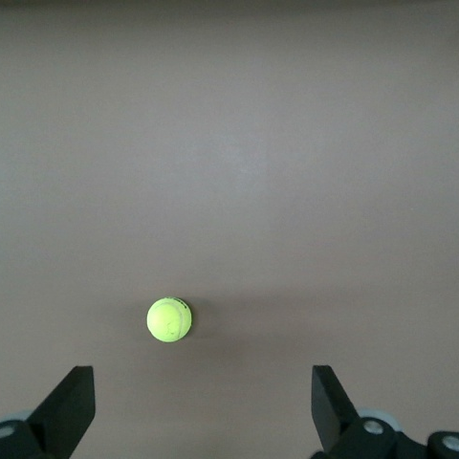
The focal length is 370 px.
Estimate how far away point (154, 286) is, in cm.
58.2
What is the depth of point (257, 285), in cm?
57.6
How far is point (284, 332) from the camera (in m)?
0.577
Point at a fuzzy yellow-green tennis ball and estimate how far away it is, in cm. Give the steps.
Location: (168, 319)
Endpoints: (169, 297), (169, 341)
Apparent size = 341 - 297 = 44 px
True size ~ 6.3 cm
Depth = focal length * true size / apparent size = 370 * 6.3 / 44 = 53.0 cm
